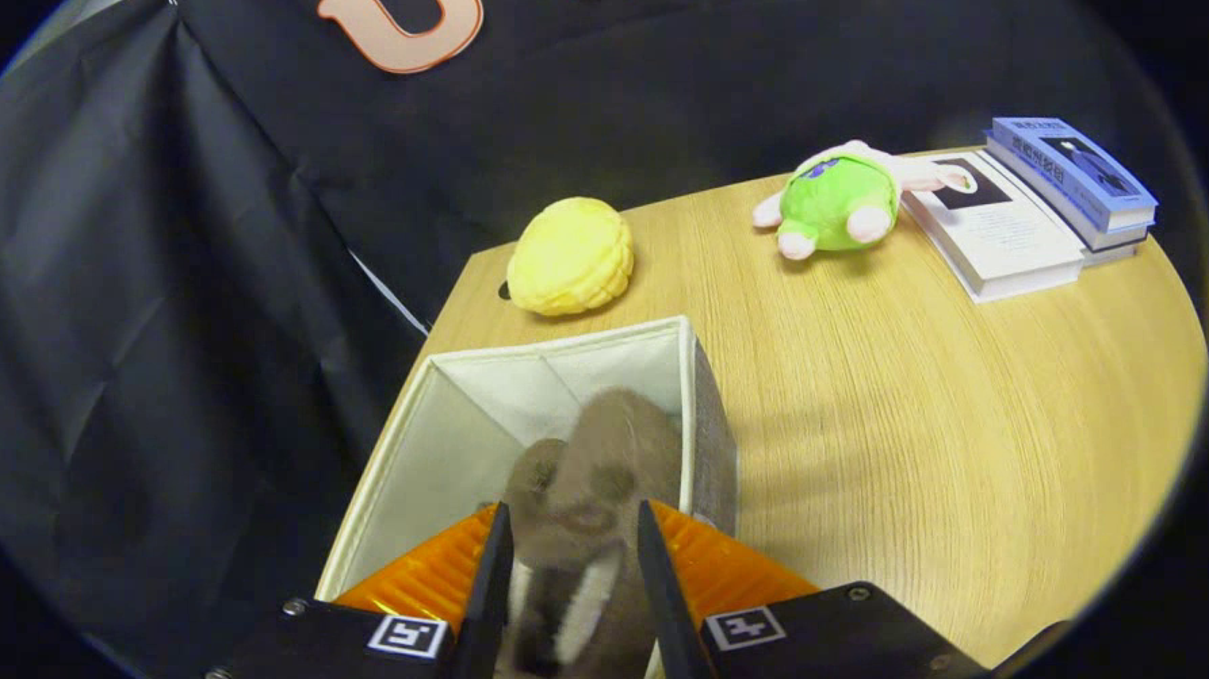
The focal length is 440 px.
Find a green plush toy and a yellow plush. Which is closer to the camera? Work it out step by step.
Green plush toy: pixel (840, 202), depth ≈ 34.1 cm
Yellow plush: pixel (572, 256), depth ≈ 47.2 cm
Depths: 34.1 < 47.2
Closer to the camera: green plush toy
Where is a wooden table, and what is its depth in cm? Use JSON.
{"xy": [910, 430], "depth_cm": 26.1}
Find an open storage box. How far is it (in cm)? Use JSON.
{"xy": [450, 417], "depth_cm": 30.9}
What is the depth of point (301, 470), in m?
0.762
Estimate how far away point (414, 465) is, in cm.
26.7
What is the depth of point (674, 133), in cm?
63.2
